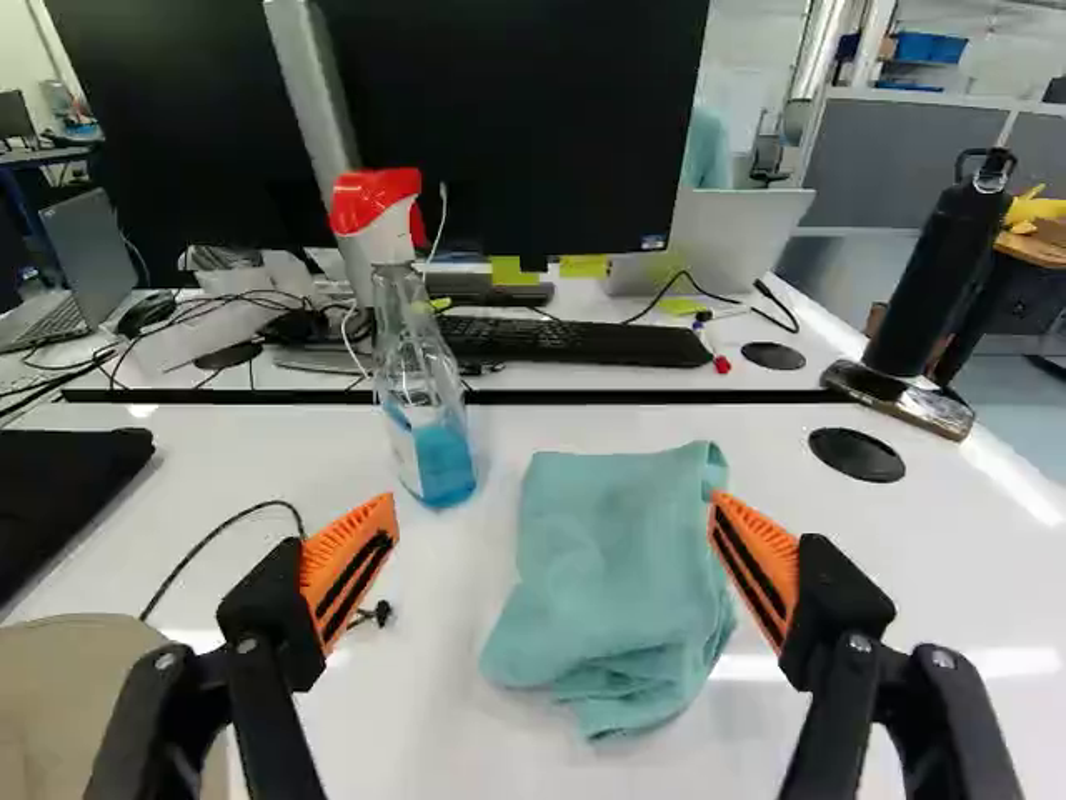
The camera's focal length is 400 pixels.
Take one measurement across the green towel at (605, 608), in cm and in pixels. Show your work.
True size ≈ 21.9 cm
Endpoints: (597, 456), (613, 734)
Size in pixels = √((613 - 597)² + (734 - 456)²) = 278 px
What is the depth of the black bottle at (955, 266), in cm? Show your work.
True size ≈ 8.5 cm
Endpoints: (915, 248), (981, 279)
Size in pixels = √((981 - 915)² + (279 - 248)²) = 73 px
Depth = focal length × true size / size in pixels = 400 × 8.5 / 73 = 46.6 cm
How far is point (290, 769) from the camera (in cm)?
7.9
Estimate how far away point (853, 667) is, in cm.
9.8
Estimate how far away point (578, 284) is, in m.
0.882
